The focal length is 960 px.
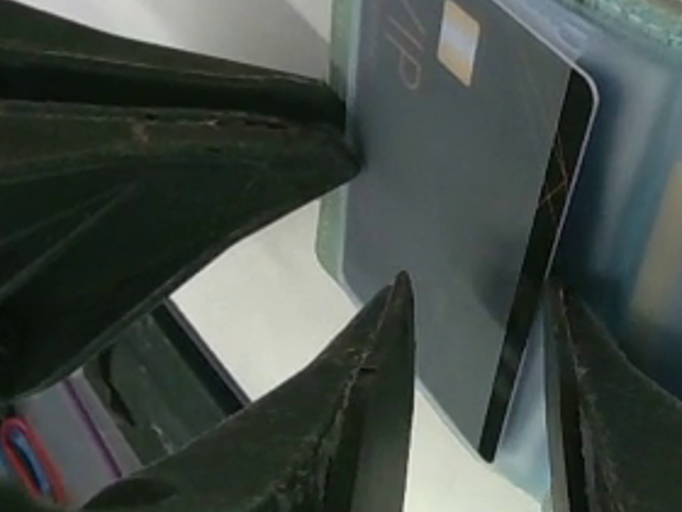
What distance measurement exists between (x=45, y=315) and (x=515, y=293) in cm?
9.0

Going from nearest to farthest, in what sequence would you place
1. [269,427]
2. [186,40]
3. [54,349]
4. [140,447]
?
[269,427] < [54,349] < [186,40] < [140,447]

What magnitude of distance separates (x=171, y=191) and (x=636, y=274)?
3.23 inches

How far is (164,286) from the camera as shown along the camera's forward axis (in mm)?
186

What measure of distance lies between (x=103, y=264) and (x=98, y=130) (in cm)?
3.2

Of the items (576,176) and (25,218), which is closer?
(576,176)

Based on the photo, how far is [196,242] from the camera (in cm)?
18.3

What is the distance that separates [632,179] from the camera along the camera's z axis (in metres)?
0.120

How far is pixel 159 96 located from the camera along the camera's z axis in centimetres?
17.6

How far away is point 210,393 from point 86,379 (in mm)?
183

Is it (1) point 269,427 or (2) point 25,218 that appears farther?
(2) point 25,218

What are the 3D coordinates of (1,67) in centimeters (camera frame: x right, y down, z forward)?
(-5.5, -3.1, 16.7)

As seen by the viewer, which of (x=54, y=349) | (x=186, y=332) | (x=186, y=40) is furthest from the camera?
(x=186, y=332)

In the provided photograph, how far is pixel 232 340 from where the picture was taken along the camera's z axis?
30.9 cm

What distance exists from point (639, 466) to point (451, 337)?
0.096 meters

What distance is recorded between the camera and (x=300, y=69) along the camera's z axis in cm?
20.2

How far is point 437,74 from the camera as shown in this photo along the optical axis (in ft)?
0.490

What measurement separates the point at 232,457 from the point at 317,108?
104 mm

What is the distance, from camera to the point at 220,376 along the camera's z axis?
37.0cm

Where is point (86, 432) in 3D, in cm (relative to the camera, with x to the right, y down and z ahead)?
(-13.9, 9.7, 57.6)

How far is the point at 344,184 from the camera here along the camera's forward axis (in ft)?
0.634

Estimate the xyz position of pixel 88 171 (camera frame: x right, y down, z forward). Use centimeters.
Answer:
(-3.9, -1.4, 16.1)
